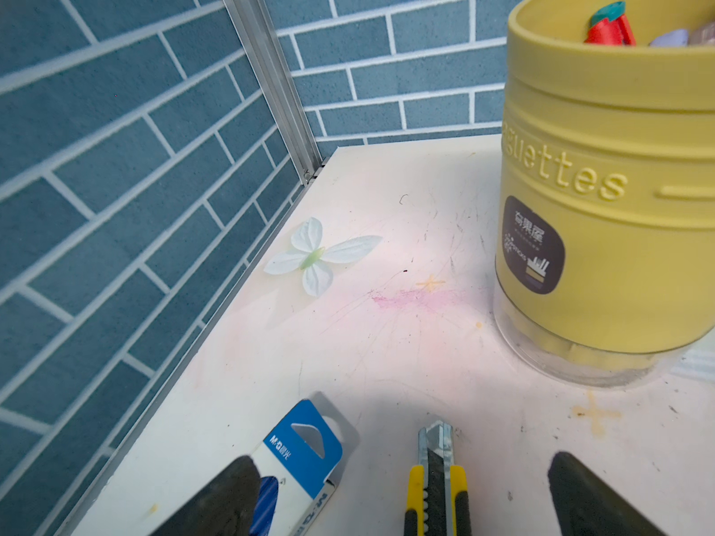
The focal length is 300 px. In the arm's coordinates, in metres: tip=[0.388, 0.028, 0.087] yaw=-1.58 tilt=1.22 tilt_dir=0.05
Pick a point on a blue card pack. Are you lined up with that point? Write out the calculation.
Blue card pack: pixel (304, 449)
Going straight down, the gripper lands at: (423, 500)
Error right in the picture ≈ -0.063 m
Error up in the picture ≈ 0.022 m
Picture right, in the arm's axes = (cos(yaw), sin(yaw)) = (cos(-1.58), sin(-1.58)) = (-0.009, -1.000)
Picture up, in the arm's axes = (-sin(yaw), cos(yaw)) = (1.000, -0.009)
Move = error right × picture right + error up × picture up = -0.063 × (-0.009, -1.000) + 0.022 × (1.000, -0.009) = (0.023, 0.063) m
Goal = tip + move = (0.388, 0.028) + (0.023, 0.063) = (0.411, 0.091) m
Distance to move = √(0.023² + 0.063²) = 0.067 m
Lined up (within 0.02 m)? 0.067 ≥ 0.02, so no
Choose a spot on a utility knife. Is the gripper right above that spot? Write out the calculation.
Utility knife: pixel (436, 483)
Going straight down, the gripper lands at: (423, 500)
Error right in the picture ≈ 0.006 m
Error up in the picture ≈ 0.007 m
Picture right, in the arm's axes = (cos(yaw), sin(yaw)) = (cos(-1.58), sin(-1.58)) = (-0.009, -1.000)
Picture up, in the arm's axes = (-sin(yaw), cos(yaw)) = (1.000, -0.009)
Move = error right × picture right + error up × picture up = 0.006 × (-0.009, -1.000) + 0.007 × (1.000, -0.009) = (0.007, -0.006) m
Goal = tip + move = (0.388, 0.028) + (0.007, -0.006) = (0.395, 0.022) m
Distance to move = √(0.007² + (-0.006)²) = 0.009 m
Lined up (within 0.02 m)? 0.009 < 0.02, so yes
